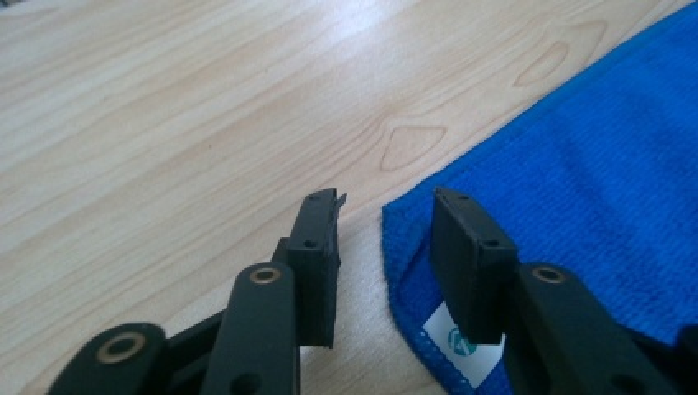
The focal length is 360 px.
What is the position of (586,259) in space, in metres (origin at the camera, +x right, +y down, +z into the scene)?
(0.064, 0.017, 0.096)

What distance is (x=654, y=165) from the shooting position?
4.95 inches

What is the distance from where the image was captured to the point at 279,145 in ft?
0.447

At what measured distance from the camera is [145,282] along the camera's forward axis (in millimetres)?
114

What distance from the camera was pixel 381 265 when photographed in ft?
0.371

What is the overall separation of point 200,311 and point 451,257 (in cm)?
7.8

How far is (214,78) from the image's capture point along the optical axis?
0.153 metres

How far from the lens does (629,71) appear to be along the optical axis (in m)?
0.146

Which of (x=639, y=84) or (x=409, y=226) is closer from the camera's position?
(x=409, y=226)

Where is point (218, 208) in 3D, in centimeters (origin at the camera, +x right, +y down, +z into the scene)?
(-4.6, 0.4, 12.5)

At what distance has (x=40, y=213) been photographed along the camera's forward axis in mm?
126

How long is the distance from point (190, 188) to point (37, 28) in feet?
0.416

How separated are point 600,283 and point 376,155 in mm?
79

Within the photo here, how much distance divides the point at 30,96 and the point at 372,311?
168mm

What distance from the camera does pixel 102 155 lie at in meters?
0.136

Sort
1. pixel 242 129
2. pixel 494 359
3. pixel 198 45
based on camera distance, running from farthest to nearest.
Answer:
pixel 198 45 > pixel 242 129 > pixel 494 359

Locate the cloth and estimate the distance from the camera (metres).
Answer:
(595,165), 0.126 metres

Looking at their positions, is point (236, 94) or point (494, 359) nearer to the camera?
point (494, 359)
